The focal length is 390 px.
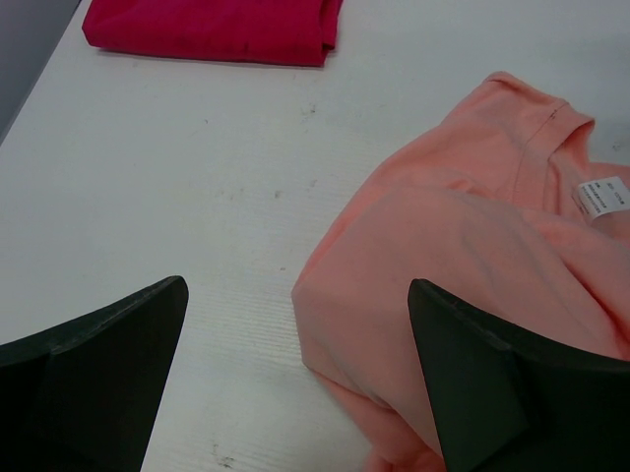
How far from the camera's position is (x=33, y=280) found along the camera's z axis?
0.993 ft

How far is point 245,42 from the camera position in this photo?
34.2cm

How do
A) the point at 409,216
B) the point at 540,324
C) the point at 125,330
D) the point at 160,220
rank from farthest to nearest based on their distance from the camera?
1. the point at 160,220
2. the point at 409,216
3. the point at 540,324
4. the point at 125,330

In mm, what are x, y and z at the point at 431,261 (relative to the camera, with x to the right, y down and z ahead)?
(62, 10, 197)

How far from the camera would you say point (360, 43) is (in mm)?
358

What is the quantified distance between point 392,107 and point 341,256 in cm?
17.2

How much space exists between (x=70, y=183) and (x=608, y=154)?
44.1cm

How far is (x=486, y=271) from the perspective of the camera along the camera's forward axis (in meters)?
0.186

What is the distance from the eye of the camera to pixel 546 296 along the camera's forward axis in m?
0.183

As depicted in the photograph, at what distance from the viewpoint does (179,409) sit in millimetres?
254

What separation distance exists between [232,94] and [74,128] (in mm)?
154

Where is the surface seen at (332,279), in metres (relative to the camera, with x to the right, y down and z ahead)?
(0.012, 0.021, 0.214)

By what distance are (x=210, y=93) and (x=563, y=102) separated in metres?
0.292

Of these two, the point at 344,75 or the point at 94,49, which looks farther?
the point at 94,49

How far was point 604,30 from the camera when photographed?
33.5cm

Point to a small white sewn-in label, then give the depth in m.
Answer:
[602,197], 0.236 m

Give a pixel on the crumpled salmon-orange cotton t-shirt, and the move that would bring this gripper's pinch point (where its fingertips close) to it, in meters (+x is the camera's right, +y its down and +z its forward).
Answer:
[463, 265], offset (0.080, -0.005, 0.040)

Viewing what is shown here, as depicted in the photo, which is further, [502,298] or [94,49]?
[94,49]

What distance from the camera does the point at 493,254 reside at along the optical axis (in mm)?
191
